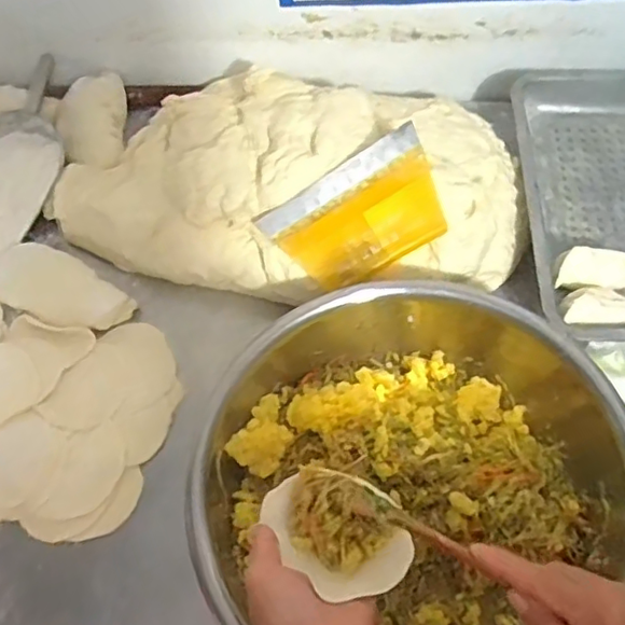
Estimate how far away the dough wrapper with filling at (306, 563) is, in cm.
47.3
